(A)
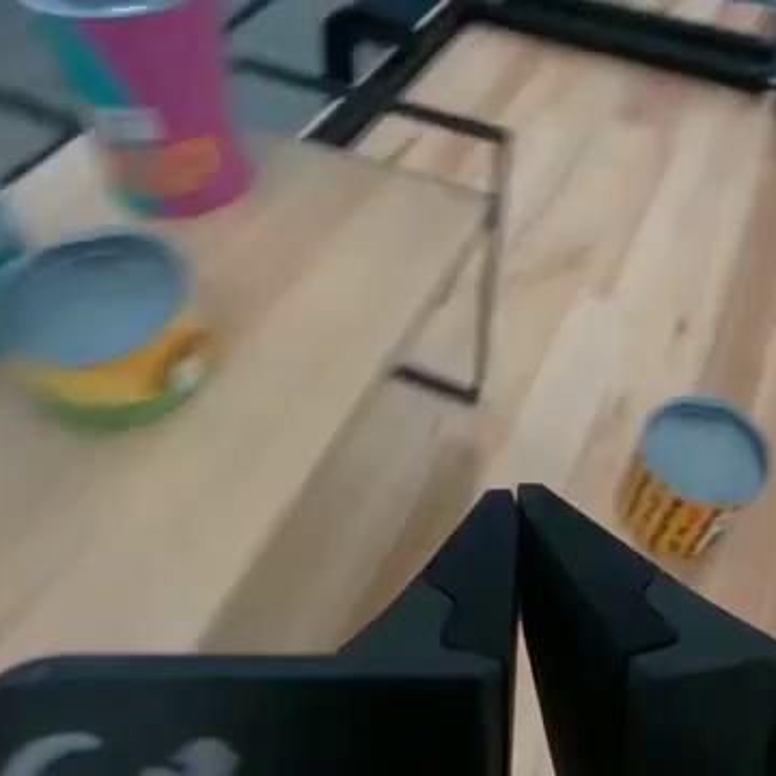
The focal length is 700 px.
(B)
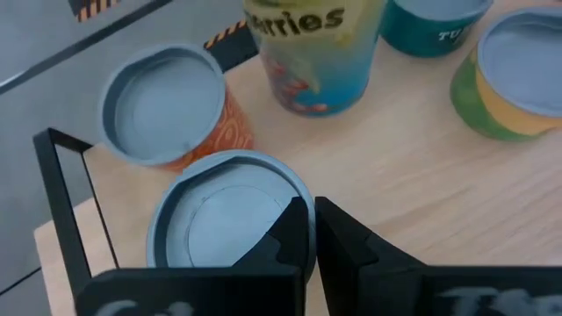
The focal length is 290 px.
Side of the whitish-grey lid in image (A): right.
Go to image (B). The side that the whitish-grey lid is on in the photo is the left.
